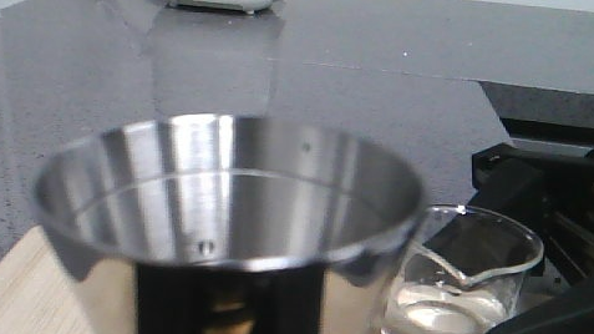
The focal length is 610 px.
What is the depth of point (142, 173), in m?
0.099
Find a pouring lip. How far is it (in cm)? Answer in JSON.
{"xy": [390, 239], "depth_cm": 6.6}
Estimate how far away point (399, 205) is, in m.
0.083
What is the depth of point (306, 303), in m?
0.062
